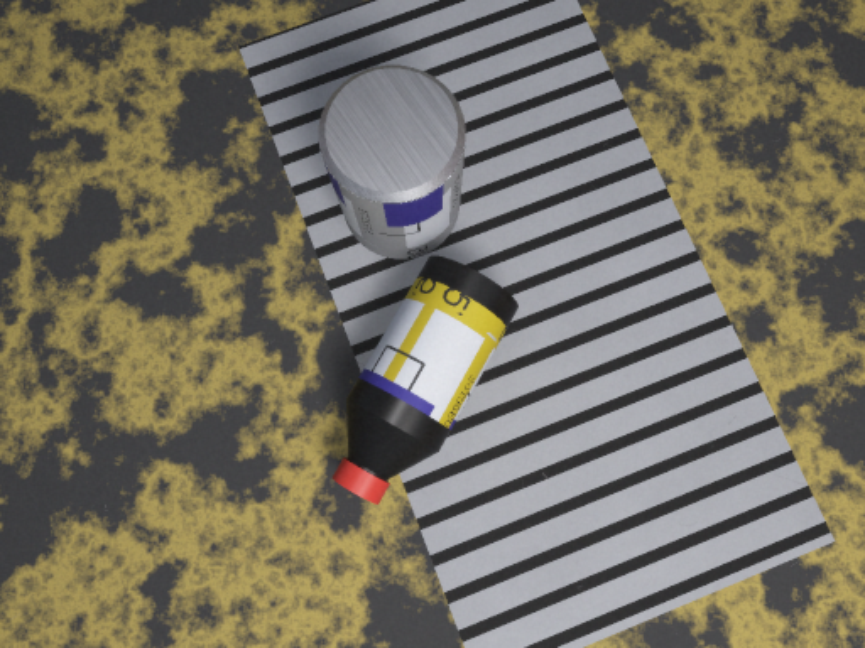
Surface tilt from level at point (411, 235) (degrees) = 90
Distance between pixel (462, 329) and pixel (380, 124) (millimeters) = 115
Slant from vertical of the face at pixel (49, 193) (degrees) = 90
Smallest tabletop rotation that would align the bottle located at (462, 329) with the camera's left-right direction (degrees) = 61
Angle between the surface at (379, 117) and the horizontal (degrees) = 0
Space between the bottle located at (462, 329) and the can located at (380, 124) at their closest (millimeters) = 11
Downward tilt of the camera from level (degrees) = 79
